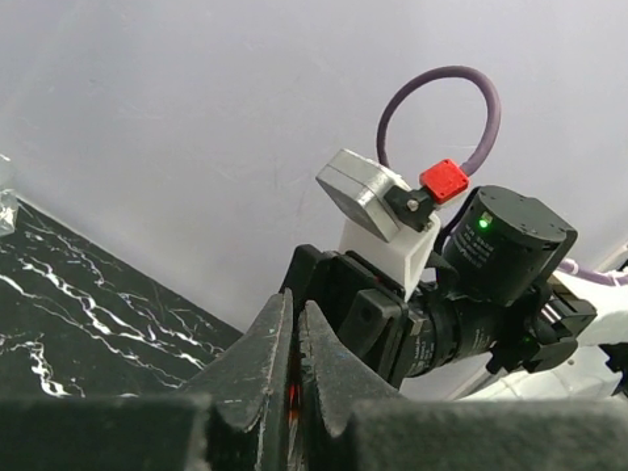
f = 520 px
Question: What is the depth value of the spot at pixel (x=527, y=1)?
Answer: That's 62.2 centimetres.

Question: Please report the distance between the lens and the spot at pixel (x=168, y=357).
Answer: The spot at pixel (x=168, y=357) sits about 55.7 centimetres away.

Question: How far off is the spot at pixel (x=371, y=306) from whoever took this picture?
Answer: Around 25.6 centimetres.

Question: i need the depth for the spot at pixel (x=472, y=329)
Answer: Looks like 32.4 centimetres.

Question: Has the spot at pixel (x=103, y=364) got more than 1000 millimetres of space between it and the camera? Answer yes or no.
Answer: No

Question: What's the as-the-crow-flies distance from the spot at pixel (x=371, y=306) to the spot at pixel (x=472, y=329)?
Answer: Best guess: 10.1 centimetres.

